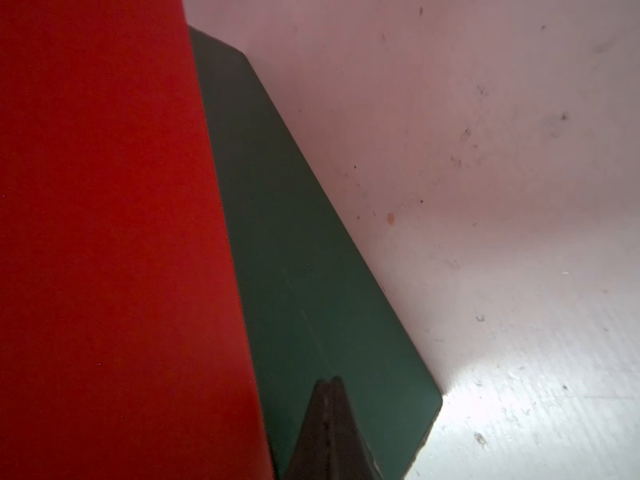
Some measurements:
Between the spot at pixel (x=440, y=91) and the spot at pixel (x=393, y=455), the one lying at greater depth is the spot at pixel (x=440, y=91).
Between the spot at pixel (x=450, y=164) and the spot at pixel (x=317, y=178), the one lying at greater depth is the spot at pixel (x=317, y=178).
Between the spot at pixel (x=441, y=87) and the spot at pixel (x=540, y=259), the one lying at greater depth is the spot at pixel (x=441, y=87).
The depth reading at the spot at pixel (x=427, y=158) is 16.2 centimeters.
